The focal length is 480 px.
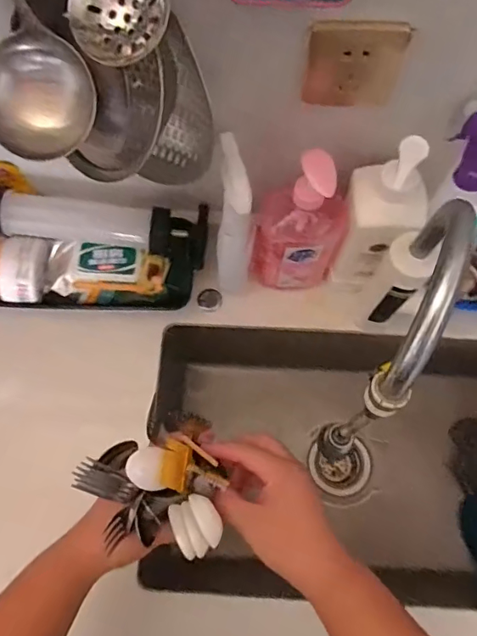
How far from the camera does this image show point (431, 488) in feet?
2.970

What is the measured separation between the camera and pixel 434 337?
1.136ft

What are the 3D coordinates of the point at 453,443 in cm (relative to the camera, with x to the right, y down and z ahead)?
(39.7, 23.1, 89.7)

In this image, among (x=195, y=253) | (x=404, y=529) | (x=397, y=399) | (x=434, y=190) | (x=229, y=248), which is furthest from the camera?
(x=404, y=529)

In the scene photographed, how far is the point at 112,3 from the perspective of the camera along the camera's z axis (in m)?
0.340

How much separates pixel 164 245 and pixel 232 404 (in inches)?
13.82

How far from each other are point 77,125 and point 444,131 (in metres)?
0.366

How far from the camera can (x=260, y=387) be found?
2.848 feet

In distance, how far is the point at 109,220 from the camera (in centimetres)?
75.1

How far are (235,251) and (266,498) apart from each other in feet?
0.975

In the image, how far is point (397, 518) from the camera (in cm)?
91.6

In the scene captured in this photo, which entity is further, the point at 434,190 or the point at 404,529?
the point at 404,529

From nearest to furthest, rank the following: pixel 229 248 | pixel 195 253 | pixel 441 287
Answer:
pixel 441 287, pixel 229 248, pixel 195 253

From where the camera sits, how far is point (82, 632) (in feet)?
1.904

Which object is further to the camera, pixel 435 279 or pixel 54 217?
pixel 54 217

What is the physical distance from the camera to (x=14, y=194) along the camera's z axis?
65.0 cm

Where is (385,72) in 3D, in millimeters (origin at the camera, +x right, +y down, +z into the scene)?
(136, -227, 444)

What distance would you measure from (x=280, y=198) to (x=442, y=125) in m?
0.188

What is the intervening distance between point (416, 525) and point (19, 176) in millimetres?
887

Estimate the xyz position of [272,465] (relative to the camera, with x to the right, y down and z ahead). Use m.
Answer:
(0.031, 0.136, 0.446)

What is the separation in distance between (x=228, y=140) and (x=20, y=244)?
0.323 metres

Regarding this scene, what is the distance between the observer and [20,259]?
63.1 cm

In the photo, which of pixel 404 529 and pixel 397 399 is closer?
pixel 397 399
